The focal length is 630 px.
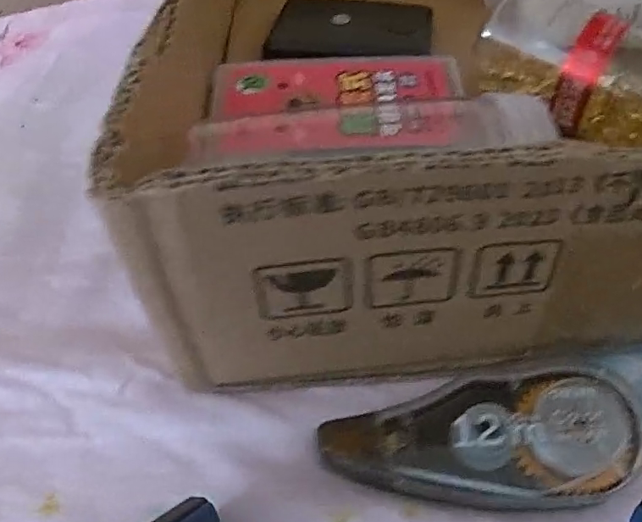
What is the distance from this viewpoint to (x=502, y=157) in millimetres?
113

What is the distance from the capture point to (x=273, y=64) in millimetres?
219

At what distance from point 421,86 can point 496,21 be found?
35 millimetres

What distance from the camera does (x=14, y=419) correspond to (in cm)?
16.5

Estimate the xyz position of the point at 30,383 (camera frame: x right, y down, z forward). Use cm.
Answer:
(-8.8, 3.3, 17.2)

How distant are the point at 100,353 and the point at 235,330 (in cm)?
5.7

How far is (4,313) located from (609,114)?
0.669ft

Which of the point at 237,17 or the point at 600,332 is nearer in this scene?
the point at 600,332

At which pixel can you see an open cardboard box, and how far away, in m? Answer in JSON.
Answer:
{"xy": [518, 269], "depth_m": 0.136}

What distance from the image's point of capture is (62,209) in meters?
0.219

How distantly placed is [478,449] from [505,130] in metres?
0.077

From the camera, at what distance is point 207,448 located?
0.158m

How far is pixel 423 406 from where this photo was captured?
15.3 centimetres

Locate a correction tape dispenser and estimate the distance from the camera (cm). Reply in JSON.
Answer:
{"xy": [493, 441], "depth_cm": 14.5}

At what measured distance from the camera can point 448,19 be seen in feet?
0.916

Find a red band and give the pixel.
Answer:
(577, 74)

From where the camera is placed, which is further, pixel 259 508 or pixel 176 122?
pixel 176 122

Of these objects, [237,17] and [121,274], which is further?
[237,17]

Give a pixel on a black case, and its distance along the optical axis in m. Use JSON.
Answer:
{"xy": [349, 27], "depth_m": 0.251}

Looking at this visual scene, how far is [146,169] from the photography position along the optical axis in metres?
0.136

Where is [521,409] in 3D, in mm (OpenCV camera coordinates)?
(50, 37, 150)
